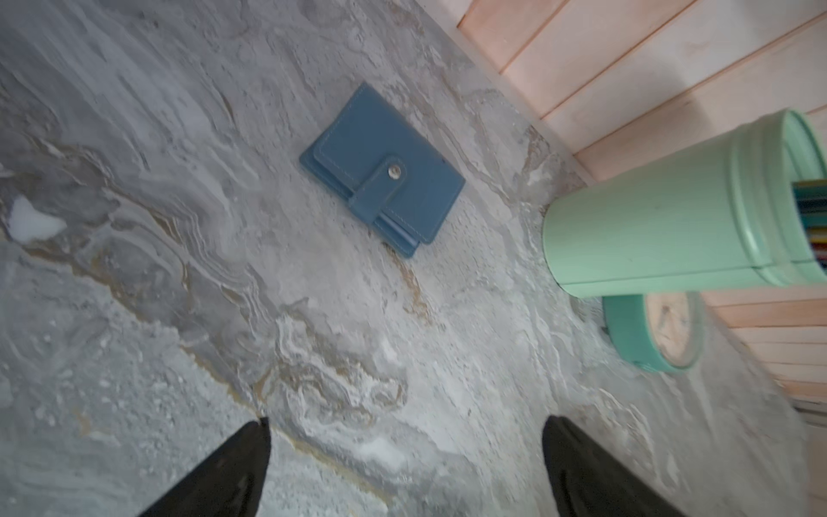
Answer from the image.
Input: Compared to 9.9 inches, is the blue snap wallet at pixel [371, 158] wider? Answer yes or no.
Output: No
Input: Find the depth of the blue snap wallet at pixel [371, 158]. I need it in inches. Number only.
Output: 8.1
